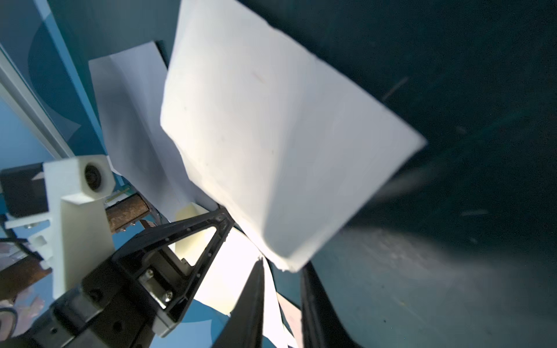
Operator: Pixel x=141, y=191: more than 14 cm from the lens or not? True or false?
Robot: true
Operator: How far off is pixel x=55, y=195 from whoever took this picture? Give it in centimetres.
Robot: 12.7 cm
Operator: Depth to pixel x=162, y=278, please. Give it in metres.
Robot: 0.144 m
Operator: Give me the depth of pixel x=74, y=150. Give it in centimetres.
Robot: 46.8 cm
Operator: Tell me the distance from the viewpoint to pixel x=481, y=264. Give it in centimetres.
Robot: 6.1 cm
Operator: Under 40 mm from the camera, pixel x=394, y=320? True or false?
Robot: false
